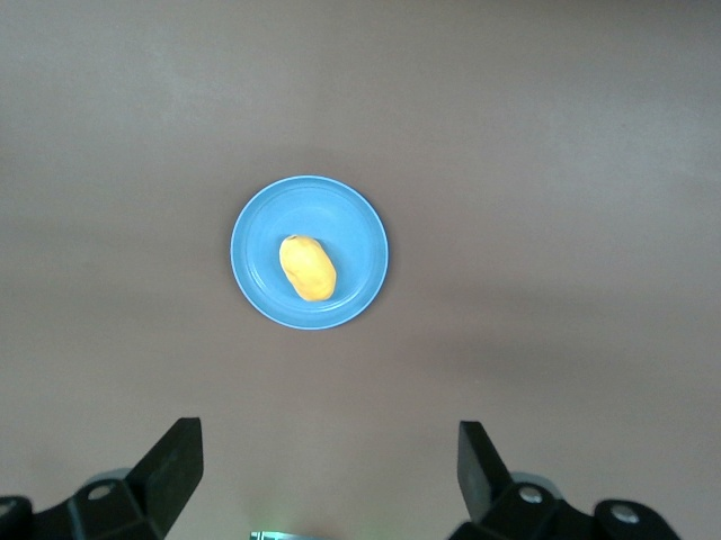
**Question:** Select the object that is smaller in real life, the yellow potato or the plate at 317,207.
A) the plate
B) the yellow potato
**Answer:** B

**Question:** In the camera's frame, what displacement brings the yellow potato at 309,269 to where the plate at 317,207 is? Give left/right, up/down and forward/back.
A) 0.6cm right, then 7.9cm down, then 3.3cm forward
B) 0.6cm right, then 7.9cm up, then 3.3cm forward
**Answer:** B

